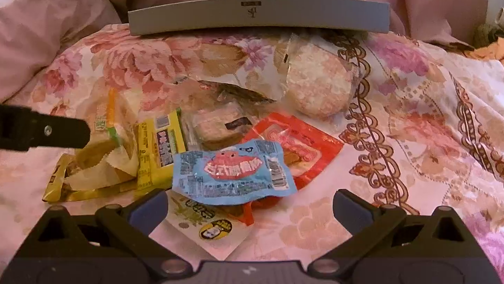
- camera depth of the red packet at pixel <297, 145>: 23.6cm.
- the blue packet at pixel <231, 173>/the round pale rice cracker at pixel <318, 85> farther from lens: The round pale rice cracker.
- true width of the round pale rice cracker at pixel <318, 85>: 7.3cm.
